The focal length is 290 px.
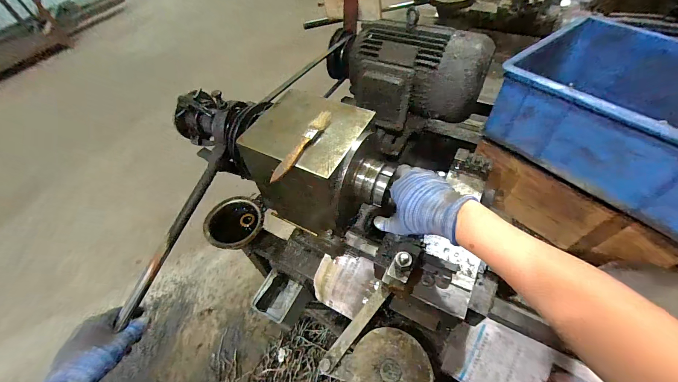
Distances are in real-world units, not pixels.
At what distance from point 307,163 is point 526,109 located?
387mm

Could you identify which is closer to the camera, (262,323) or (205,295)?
(262,323)

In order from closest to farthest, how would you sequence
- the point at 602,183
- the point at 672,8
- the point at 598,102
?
the point at 598,102 < the point at 602,183 < the point at 672,8

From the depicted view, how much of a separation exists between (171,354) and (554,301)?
149.2 centimetres

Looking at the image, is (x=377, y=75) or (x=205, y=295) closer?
(x=377, y=75)

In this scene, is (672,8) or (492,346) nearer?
(492,346)

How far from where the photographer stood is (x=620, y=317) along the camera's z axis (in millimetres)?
206

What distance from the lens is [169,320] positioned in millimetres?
1313

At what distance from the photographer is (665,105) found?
55.0cm

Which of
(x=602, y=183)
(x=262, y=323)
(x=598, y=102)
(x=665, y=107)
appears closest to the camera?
(x=598, y=102)

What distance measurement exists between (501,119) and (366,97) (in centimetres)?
28.1

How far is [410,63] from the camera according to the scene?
0.614 meters

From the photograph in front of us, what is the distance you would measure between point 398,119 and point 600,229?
42.2cm

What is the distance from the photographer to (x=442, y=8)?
1.084 meters

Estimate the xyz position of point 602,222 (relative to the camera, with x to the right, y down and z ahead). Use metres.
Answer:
(0.459, 0.056, 0.498)

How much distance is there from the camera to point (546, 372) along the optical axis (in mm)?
453

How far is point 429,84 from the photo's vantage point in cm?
61.6

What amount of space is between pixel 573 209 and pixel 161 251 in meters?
0.715

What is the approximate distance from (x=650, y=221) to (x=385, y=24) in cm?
60.5

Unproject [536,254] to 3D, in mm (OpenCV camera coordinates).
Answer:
(179, 57, 258)

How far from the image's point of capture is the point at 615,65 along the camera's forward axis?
1.918 feet

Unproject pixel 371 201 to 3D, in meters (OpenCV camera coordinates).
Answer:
(0.052, 0.017, 0.455)

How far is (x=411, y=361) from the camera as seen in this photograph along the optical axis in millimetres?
359
